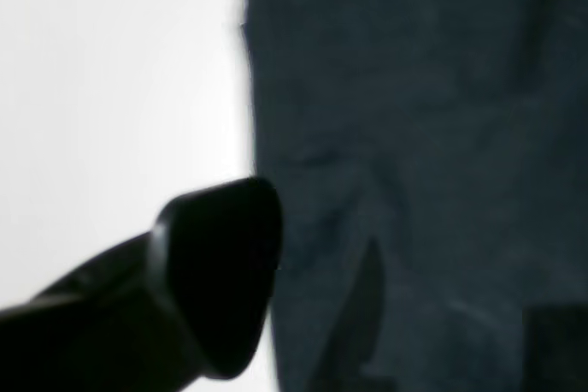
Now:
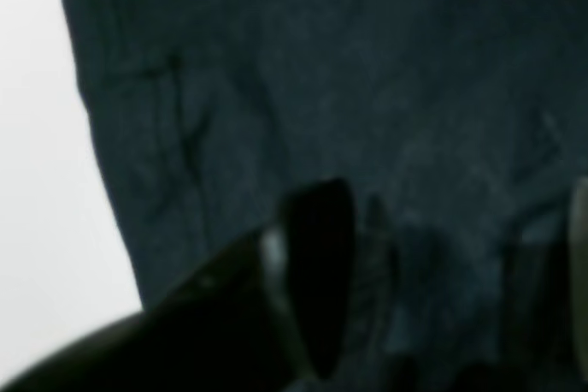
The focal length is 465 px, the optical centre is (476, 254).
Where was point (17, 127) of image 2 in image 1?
[193, 183]
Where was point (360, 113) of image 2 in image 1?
[477, 220]
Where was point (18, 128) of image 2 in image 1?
[193, 184]
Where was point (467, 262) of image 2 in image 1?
[552, 351]
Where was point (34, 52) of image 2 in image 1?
[217, 128]
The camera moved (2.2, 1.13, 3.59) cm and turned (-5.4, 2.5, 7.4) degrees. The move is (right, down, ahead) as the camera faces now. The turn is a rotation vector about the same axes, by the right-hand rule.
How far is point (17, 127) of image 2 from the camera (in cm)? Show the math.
In image 1: (193, 183)
Lens distortion: too large to triangulate
Depth ≈ 15.9 cm
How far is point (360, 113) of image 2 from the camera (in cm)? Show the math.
In image 1: (477, 220)
Lens distortion: small
Corrected for the turn = (477, 220) rotated by (5.4, -2.5, -7.4) degrees = (449, 177)
Parallax in x = 449 - 360 = 89 px
Pixels from centre = 449 - 476 = -27 px
Depth = (focal length * move right - pixels from centre * move ahead) / parallax = (465 * 2.2 - (-27) * 3.59) / 89 = (1023 - (-96.93)) / 89 = 1119.93 / 89 = 12.6 cm
